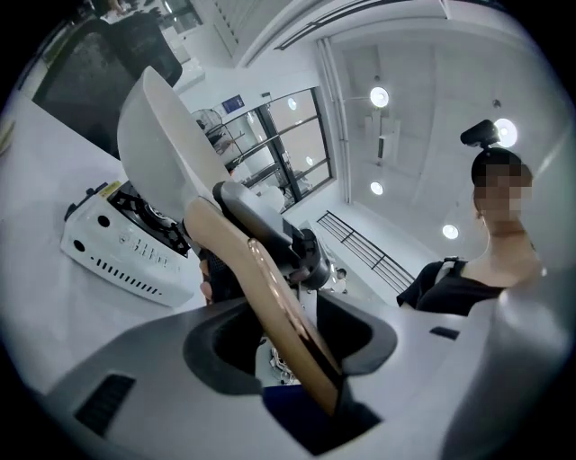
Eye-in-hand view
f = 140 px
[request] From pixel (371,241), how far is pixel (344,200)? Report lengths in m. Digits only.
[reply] 2.59
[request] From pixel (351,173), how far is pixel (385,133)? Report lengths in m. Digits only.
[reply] 2.37
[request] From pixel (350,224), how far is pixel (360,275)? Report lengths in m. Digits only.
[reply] 2.28
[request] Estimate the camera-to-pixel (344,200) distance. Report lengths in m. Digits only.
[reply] 6.60
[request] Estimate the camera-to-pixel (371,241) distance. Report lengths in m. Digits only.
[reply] 4.97
